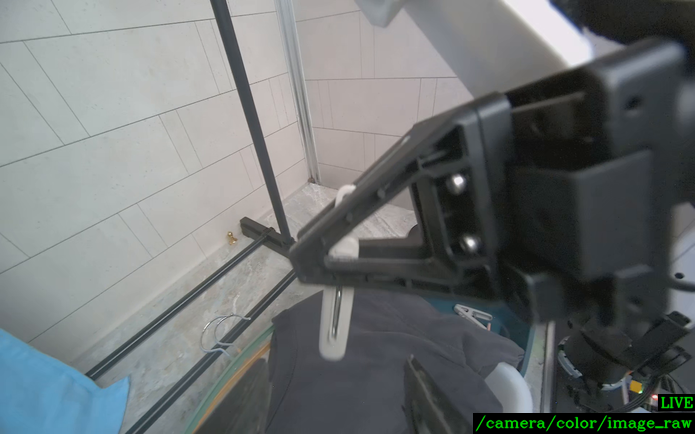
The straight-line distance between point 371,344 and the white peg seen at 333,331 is 0.185 m.
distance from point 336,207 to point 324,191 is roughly 0.720 m
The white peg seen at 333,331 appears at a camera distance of 0.123 m.
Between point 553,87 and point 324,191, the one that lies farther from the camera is point 324,191.
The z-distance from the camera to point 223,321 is 0.489 m.
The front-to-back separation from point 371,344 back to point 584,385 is 0.049 m.
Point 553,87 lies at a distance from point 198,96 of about 0.646 m.
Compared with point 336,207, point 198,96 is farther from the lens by 0.440 m.
